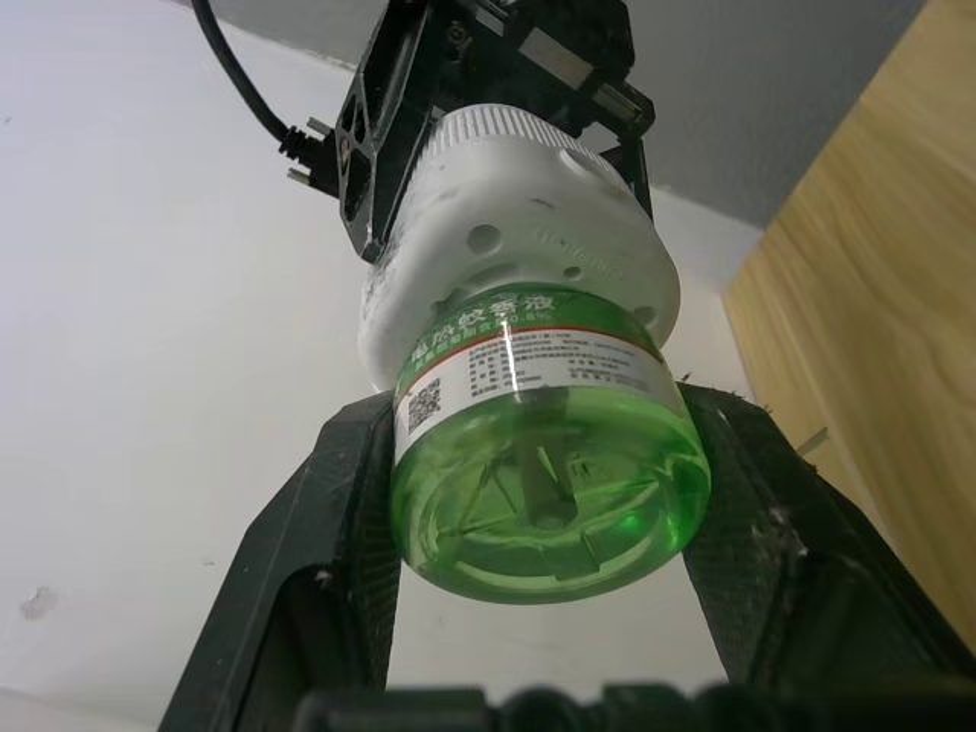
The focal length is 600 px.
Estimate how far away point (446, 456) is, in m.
0.07
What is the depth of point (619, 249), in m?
0.10
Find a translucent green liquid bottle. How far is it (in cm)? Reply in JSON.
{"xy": [560, 426], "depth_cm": 7.2}
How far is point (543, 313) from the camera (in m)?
0.08
